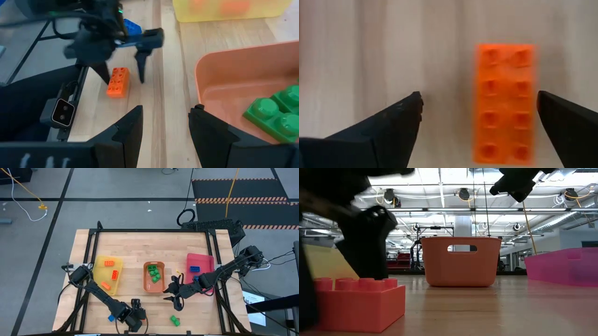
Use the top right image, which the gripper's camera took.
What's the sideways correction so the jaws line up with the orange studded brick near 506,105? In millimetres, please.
About 13mm to the right, I think.
